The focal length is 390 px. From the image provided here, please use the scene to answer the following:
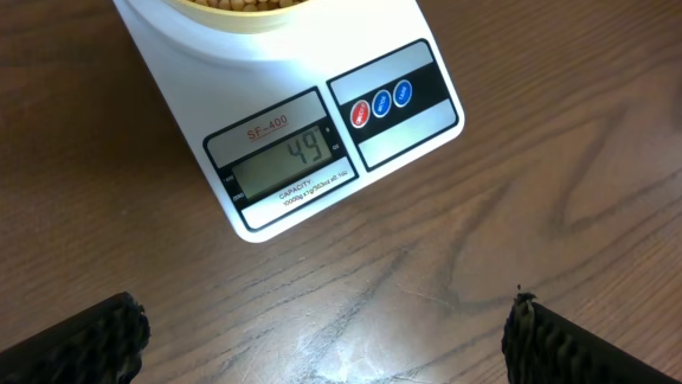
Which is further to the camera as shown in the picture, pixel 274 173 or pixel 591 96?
pixel 591 96

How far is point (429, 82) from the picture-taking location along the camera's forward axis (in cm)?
22.6

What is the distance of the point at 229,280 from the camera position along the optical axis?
21.2 cm

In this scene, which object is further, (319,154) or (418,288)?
(418,288)

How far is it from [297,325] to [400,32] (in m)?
0.177

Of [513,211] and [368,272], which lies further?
[513,211]

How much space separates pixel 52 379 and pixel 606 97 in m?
0.340

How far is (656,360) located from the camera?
0.916 feet

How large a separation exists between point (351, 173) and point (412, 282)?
0.260ft

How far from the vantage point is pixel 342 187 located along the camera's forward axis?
0.703ft

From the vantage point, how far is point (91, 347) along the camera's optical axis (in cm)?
7.6

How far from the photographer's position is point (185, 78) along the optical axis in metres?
0.188

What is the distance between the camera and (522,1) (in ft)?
0.878

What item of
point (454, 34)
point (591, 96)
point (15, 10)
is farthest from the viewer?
point (591, 96)

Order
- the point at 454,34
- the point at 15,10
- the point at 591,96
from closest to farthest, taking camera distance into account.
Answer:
the point at 15,10
the point at 454,34
the point at 591,96

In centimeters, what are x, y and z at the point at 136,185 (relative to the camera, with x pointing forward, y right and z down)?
(20.2, -11.0, -0.4)

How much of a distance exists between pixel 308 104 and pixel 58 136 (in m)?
0.131

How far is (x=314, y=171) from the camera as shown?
0.686ft

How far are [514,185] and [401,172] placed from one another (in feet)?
0.264

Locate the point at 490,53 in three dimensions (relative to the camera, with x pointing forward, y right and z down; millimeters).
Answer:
(259, 101, -93)

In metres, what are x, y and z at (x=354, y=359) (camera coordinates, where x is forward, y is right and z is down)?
(0.227, 0.008, 0.098)

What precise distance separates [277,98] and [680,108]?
308 millimetres

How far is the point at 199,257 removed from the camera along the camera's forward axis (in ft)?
0.684
